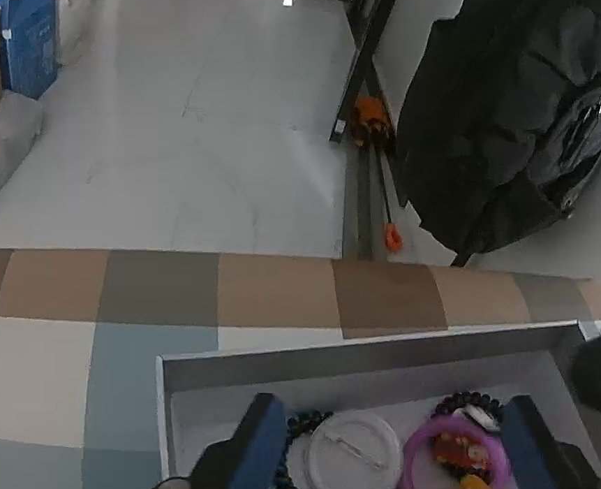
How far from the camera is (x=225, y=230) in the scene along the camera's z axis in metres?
0.82

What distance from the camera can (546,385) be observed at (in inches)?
7.07

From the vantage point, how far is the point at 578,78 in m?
0.30

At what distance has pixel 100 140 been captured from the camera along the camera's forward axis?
93.6 centimetres

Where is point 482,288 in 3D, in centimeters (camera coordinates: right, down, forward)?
(11.4, 2.6, 25.3)

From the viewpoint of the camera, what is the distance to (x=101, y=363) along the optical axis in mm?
180

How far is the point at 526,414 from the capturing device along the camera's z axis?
86 mm

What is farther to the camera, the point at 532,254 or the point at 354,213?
the point at 354,213

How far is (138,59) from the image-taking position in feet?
4.04

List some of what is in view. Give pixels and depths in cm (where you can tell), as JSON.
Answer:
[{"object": "tablecloth", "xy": [44, 353], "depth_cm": 17.6}, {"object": "white round badge", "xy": [354, 469], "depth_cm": 15.7}, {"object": "black backpack", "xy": [539, 74], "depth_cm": 31.6}, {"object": "pink ring bracelet", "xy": [456, 479]}, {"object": "grey tray", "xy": [365, 360], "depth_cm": 15.1}]

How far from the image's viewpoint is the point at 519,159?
0.38 meters

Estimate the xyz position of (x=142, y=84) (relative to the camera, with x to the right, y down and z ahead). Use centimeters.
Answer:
(-47.2, -46.6, 113.4)

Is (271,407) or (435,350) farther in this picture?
(435,350)

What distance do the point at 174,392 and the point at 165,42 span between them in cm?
148.8

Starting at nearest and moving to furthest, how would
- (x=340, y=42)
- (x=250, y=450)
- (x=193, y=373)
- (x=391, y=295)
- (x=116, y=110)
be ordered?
(x=250, y=450) → (x=193, y=373) → (x=391, y=295) → (x=116, y=110) → (x=340, y=42)

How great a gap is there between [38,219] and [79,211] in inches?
3.64

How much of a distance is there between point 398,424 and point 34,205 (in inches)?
33.98

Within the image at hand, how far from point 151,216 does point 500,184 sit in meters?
0.64
